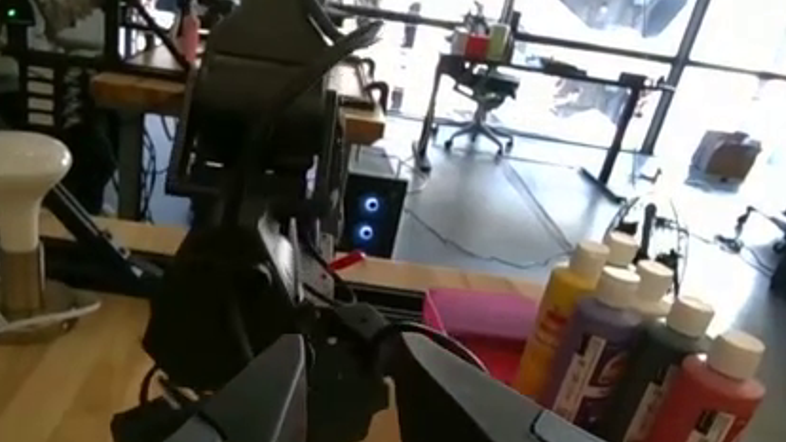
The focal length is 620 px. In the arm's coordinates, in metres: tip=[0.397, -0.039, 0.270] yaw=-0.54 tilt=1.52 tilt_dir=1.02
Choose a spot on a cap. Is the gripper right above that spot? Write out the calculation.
Cap: at (735, 353)
Where the gripper would land: below the picture
Error right in the picture ≈ 0.282 m
Error up in the picture ≈ 0.245 m
Picture right, in the arm's axes = (cos(yaw), sin(yaw)) = (cos(-0.54), sin(-0.54)) = (0.858, -0.514)
Picture up, in the arm's axes = (-sin(yaw), cos(yaw)) = (0.514, 0.858)
Move = error right * picture right + error up * picture up = 0.282 * (0.858, -0.514) + 0.245 * (0.514, 0.858) = (0.368, 0.065) m
Target = tip + move = (0.397, -0.039) + (0.368, 0.065) = (0.765, 0.026) m
Length of the move = sqrt(0.368^2 + 0.065^2) = 0.374 m
Lined up (within 0.02 m)? 0.374 >= 0.02, so no
